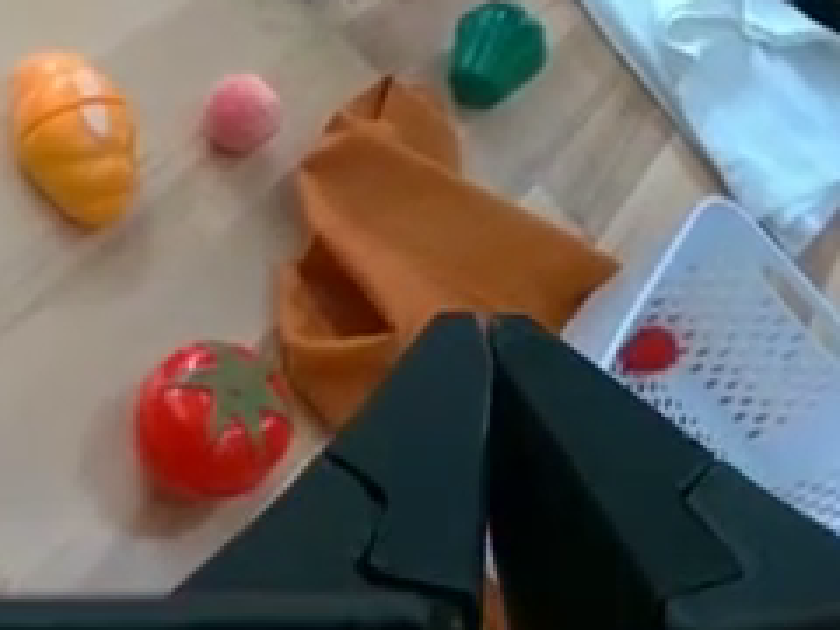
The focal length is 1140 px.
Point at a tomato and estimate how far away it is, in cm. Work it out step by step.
Position in the image: (218, 404)
Endpoints: (215, 344), (215, 495)
Apparent size = 495 - 344 = 151 px
Actual size: about 5.0 cm
Distance from the camera = focal length * actual size / apparent size = 1140 * 5.0 / 151 = 37.7 cm
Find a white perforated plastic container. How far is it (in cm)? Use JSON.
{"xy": [785, 397], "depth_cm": 54.5}
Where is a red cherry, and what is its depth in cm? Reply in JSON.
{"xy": [652, 358], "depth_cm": 54.5}
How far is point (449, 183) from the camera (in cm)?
52.2
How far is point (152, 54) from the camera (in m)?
0.50
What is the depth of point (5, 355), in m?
0.40
